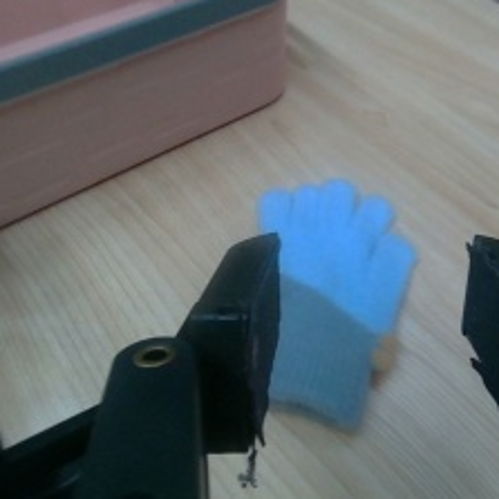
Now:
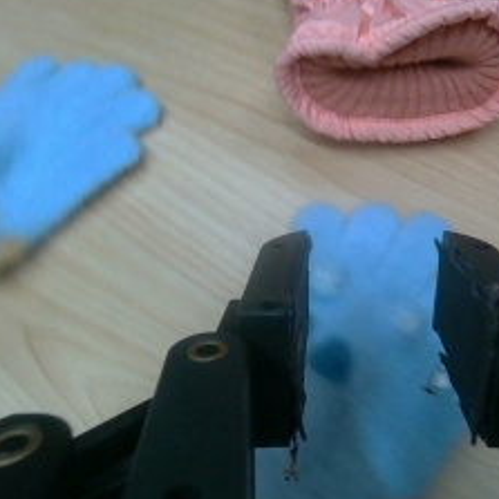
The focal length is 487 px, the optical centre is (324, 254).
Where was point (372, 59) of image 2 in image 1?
out of view
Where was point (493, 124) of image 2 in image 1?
out of view
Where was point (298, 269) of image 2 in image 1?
on the gripper
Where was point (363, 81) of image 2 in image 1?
out of view
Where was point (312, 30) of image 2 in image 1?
out of view
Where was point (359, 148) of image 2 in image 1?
out of view
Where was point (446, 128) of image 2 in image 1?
out of view
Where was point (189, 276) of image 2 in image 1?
out of view
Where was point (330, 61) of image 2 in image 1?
out of view
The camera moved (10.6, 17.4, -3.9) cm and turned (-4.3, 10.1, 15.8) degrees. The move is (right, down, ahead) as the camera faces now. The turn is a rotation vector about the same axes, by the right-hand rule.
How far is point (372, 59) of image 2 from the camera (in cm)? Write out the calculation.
Same point in image 1: out of view, so can't triangulate
Depth by eye: about 17.3 cm
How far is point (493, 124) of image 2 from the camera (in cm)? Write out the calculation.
Same point in image 1: out of view, so can't triangulate
Depth by eye: about 21.4 cm
